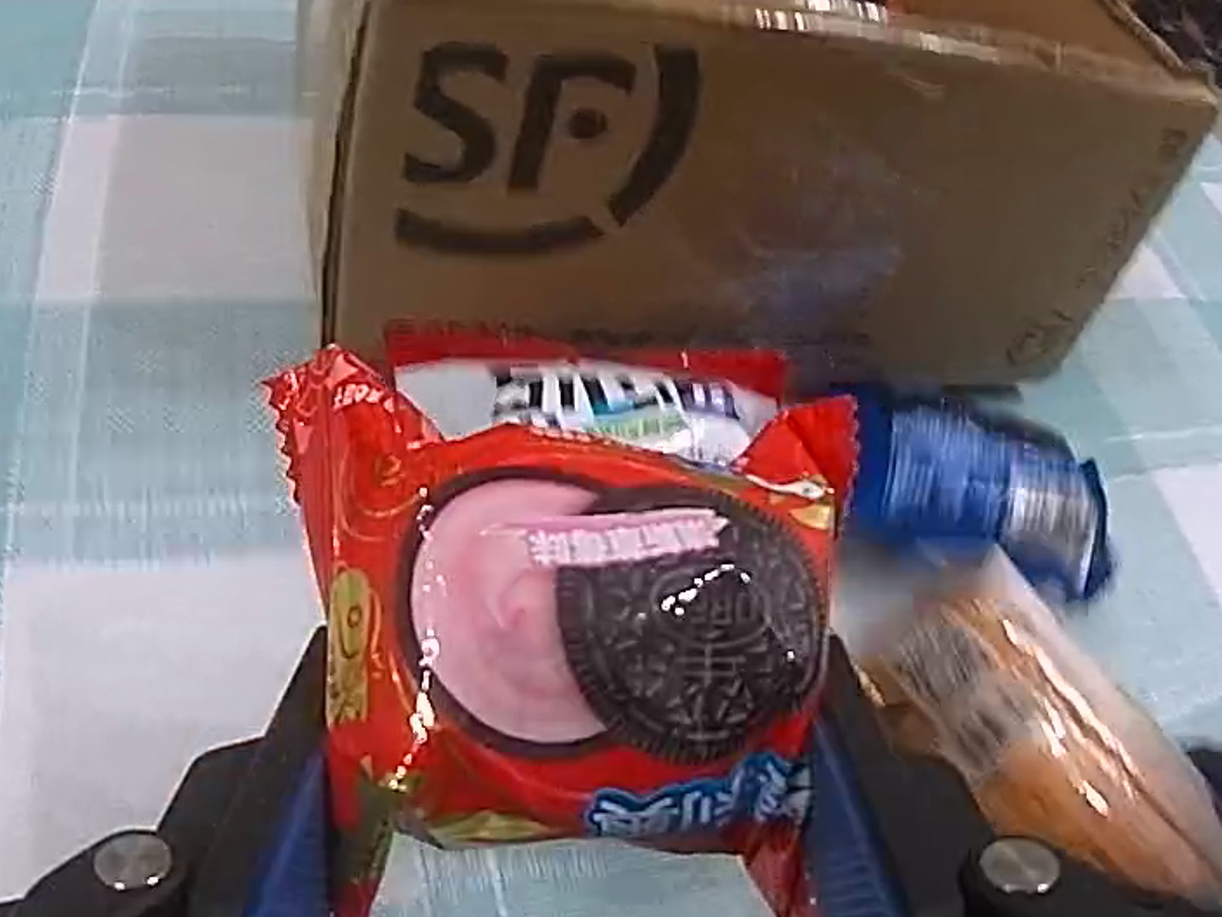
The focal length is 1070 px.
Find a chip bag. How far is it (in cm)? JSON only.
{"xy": [573, 638], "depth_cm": 9.9}
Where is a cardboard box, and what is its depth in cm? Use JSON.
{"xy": [641, 158], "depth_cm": 25.1}
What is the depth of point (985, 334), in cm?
33.2
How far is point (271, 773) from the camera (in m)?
0.09
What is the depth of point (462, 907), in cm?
21.7
